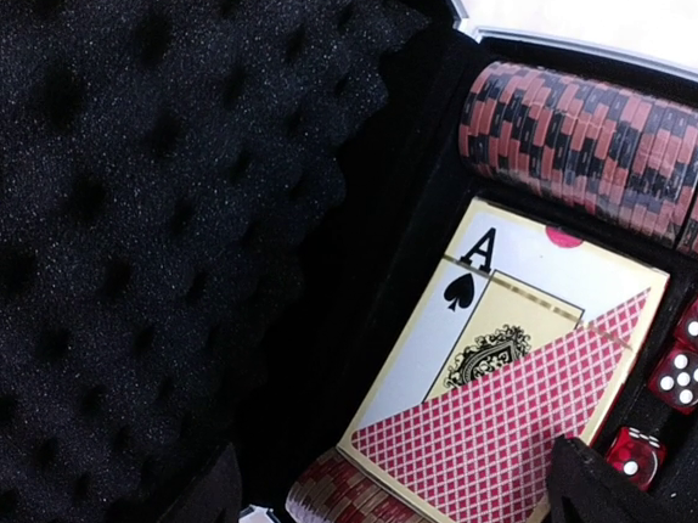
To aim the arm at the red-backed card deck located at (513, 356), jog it 3.4 centimetres to the right and 1.2 centimetres up.
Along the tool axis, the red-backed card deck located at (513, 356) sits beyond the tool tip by 2.7 centimetres.
